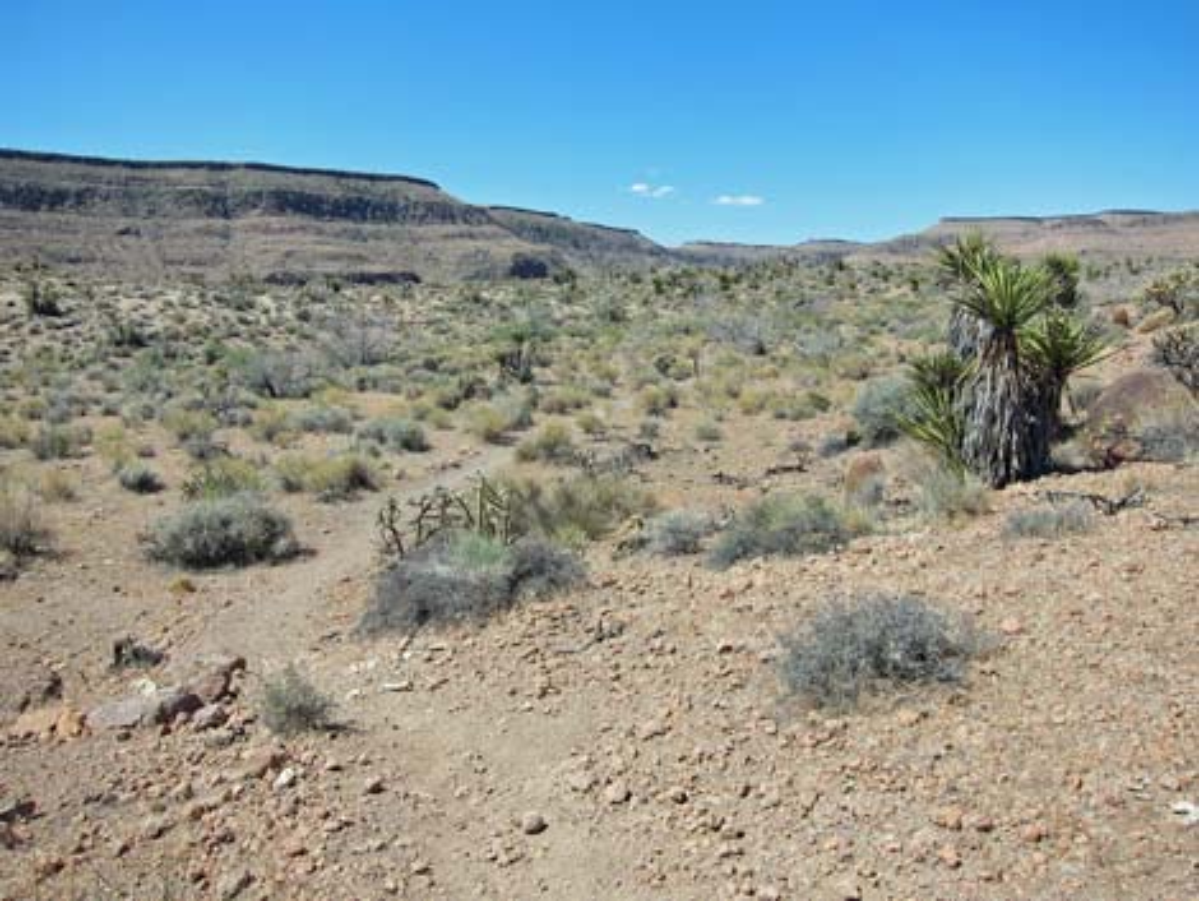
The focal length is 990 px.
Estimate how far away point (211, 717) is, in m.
6.832
